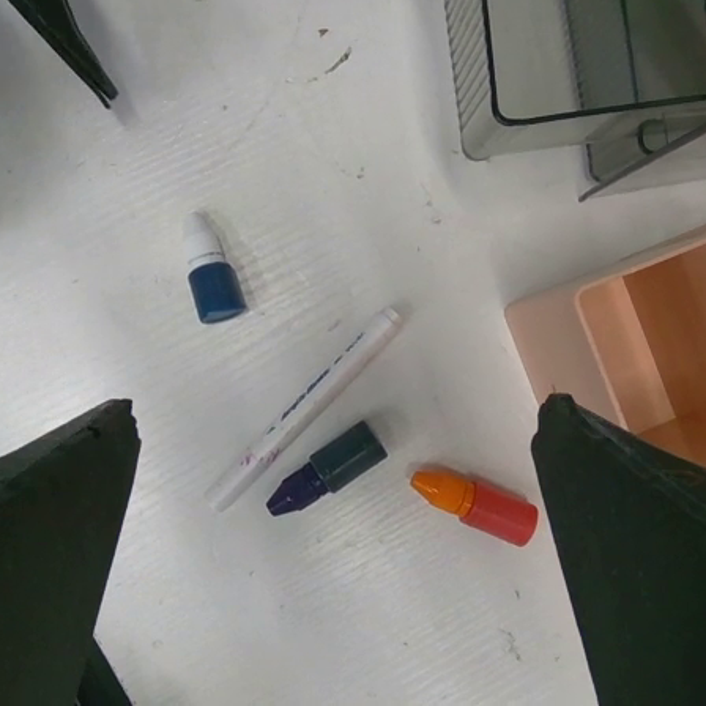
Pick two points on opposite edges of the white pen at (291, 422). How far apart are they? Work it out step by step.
Physical size: about 12.3 cm
Opposite edges: (211, 505), (397, 314)
Size in the image = sqrt((397 - 211)^2 + (505 - 314)^2) = 267 px
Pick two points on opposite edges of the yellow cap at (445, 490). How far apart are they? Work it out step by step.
Physical size: about 2.9 cm
Opposite edges: (414, 477), (473, 502)
Size in the image = sqrt((473 - 414)^2 + (502 - 477)^2) = 64 px
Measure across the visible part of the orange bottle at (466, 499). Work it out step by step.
Physical size: about 5.9 cm
Opposite edges: (414, 477), (534, 528)
Size in the image = sqrt((534 - 414)^2 + (528 - 477)^2) = 130 px
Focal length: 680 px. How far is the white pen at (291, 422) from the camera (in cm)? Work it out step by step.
Depth = focal length * physical size / size in the image = 680 * 12.3 / 267 = 31.3 cm
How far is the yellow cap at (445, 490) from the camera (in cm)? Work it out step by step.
Depth = focal length * physical size / size in the image = 680 * 2.9 / 64 = 30.8 cm
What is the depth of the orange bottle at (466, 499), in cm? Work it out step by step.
Depth = focal length * physical size / size in the image = 680 * 5.9 / 130 = 30.9 cm
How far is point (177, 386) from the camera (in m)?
0.318
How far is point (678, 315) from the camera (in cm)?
29.6
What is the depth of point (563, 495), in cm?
13.1
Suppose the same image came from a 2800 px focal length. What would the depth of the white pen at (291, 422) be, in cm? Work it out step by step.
Depth = focal length * physical size / size in the image = 2800 * 12.3 / 267 = 129.0 cm
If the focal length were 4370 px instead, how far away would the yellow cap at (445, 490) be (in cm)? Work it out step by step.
Depth = focal length * physical size / size in the image = 4370 * 2.9 / 64 = 198.0 cm
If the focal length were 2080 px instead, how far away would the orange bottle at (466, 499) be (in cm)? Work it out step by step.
Depth = focal length * physical size / size in the image = 2080 * 5.9 / 130 = 94.4 cm
